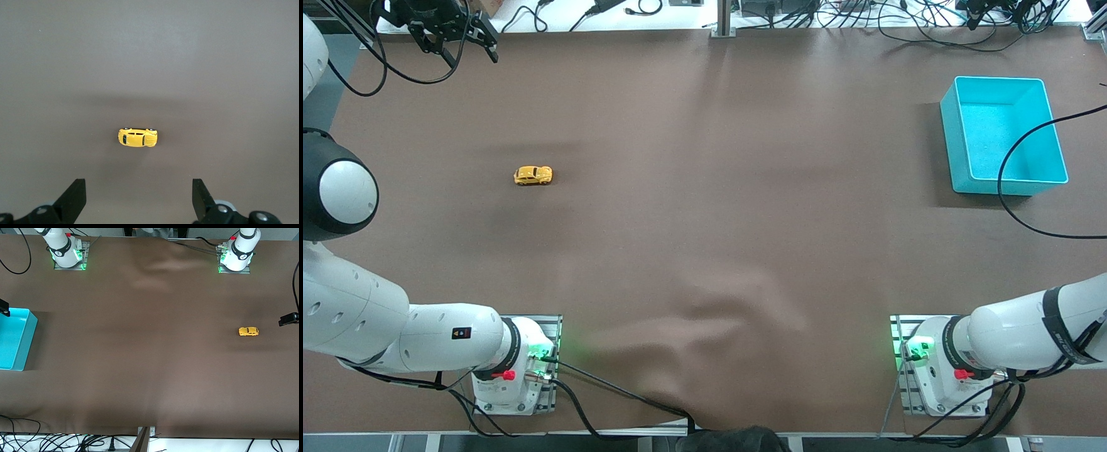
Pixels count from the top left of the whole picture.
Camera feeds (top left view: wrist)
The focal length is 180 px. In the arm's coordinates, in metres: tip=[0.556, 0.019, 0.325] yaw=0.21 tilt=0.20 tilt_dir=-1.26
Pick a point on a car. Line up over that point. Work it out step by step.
Car: at (137, 137)
Going straight down, the gripper lands at: (144, 102)
Error right in the image ≈ -0.018 m
Error up in the image ≈ -0.085 m
Image right, in the arm's axes = (cos(yaw), sin(yaw)) = (cos(0.21), sin(0.21)) = (0.978, 0.208)
Image up, in the arm's axes = (-sin(yaw), cos(yaw)) = (-0.208, 0.978)
Move = error right × image right + error up × image up = -0.018 × (0.978, 0.208) + (-0.085) × (-0.208, 0.978) = (0.000, -0.087) m
Goal = tip + move = (0.556, 0.019) + (0.000, -0.087) = (0.556, -0.068) m
Length of the move = √(0.000² + (-0.087)²) = 0.087 m
Lined up before moving (within 0.02 m)? 0.087 ≥ 0.02, so no
